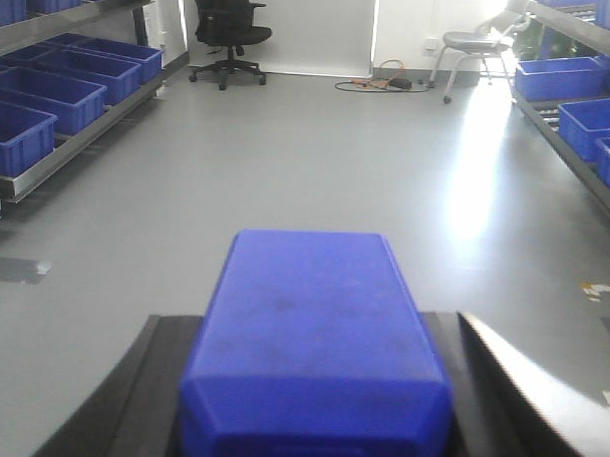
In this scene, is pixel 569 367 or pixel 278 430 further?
pixel 569 367

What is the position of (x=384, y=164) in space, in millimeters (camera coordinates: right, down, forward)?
(426, -342, 2633)

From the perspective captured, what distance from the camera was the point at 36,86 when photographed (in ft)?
8.199

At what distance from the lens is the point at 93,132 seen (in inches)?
96.75

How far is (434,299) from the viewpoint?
1.680m

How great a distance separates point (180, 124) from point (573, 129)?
86.69 inches

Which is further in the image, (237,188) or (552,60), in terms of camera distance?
(552,60)

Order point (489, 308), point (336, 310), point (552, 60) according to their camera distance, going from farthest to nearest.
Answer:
point (552, 60) → point (489, 308) → point (336, 310)

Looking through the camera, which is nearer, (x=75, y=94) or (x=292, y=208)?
(x=292, y=208)

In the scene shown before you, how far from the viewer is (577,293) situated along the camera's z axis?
5.599 feet

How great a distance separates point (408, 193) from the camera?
2.342 m

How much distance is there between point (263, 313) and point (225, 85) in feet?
12.975

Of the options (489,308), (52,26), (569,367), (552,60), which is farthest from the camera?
(552,60)

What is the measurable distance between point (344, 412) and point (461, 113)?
3547mm

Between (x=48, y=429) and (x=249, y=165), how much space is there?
1.620m

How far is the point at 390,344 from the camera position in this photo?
0.272ft

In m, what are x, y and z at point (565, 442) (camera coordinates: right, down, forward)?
(0.035, 0.029, 0.068)

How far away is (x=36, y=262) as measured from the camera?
184.2 centimetres

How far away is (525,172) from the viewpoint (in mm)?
2544

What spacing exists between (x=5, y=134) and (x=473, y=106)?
9.354 ft

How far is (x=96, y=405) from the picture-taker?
8.0 centimetres

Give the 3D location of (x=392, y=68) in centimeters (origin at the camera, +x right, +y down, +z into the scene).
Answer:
(71.7, -131.3, 401.9)

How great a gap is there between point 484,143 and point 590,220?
2.982ft
